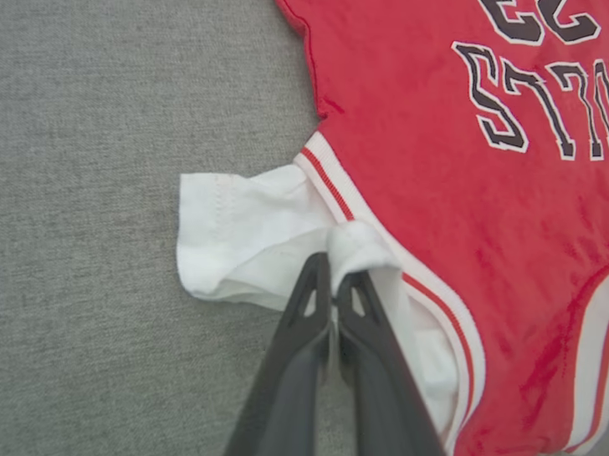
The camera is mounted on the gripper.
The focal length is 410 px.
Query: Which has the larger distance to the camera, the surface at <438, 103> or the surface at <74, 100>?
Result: the surface at <438, 103>
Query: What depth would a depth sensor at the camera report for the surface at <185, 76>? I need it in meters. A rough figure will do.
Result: 0.17 meters
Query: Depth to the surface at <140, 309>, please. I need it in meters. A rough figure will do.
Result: 0.14 meters
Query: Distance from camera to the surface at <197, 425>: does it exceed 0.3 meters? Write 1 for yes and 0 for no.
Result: 0
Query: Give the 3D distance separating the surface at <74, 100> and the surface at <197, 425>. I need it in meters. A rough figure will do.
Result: 0.13 meters
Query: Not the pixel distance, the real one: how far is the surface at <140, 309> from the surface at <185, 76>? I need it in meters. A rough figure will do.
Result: 0.10 meters
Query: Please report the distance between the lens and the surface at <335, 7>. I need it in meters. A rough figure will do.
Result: 0.20 meters
